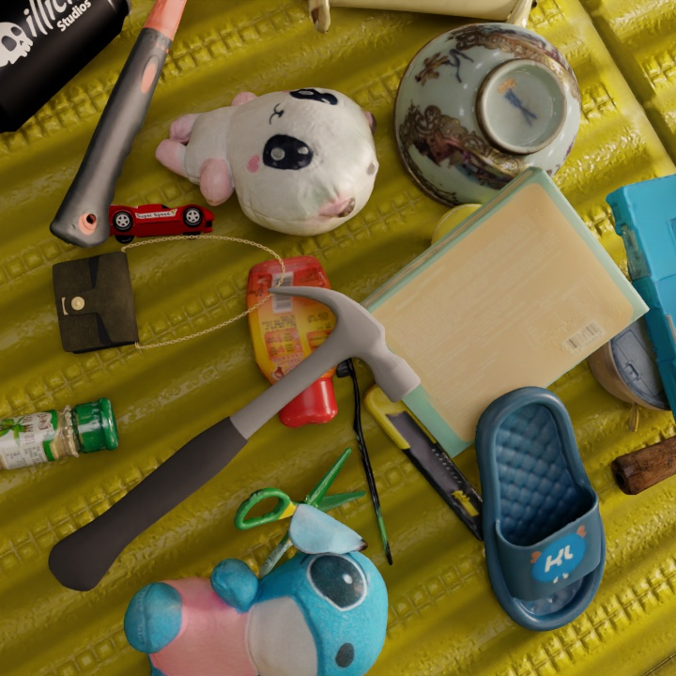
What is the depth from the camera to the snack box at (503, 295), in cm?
67.8
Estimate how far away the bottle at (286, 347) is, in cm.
69.2
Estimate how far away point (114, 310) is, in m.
0.659
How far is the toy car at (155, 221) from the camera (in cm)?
69.2
